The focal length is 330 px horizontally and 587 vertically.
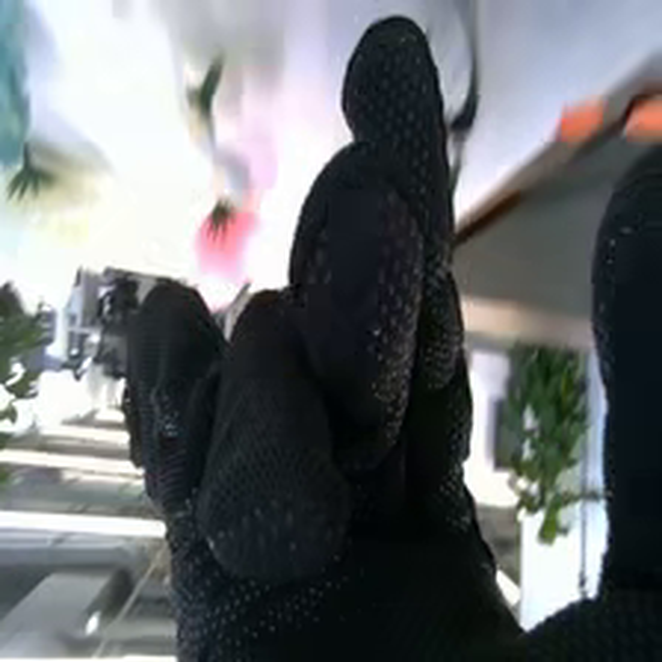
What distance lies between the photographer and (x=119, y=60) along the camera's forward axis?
121 mm

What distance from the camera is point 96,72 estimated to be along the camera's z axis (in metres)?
0.126

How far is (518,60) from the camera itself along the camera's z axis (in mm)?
115

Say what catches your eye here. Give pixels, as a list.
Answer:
- pink flower (229, 237)
